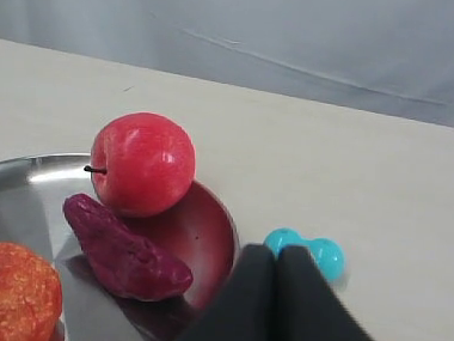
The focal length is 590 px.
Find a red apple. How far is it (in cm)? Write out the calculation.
Position in the image: (141, 166)
Edges: (93, 183), (191, 144)
Span in pixels = √((191 - 93)² + (183 - 144)²) = 105 px
Physical span ≈ 8.0 cm
Distance from the camera = focal length × physical span / span in pixels = 590 × 8.0 / 105 = 45.0 cm
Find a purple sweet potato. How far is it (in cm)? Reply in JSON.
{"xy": [132, 266], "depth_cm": 37.9}
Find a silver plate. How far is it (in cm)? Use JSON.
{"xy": [8, 200], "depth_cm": 47.0}
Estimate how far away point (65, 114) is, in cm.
62.8
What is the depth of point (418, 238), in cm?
47.5
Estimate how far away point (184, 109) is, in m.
0.66
